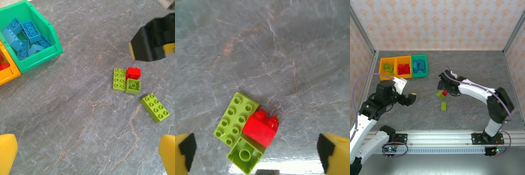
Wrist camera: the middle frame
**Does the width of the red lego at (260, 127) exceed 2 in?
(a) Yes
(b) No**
b

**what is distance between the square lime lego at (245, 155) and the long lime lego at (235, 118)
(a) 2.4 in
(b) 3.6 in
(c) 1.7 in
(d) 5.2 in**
c

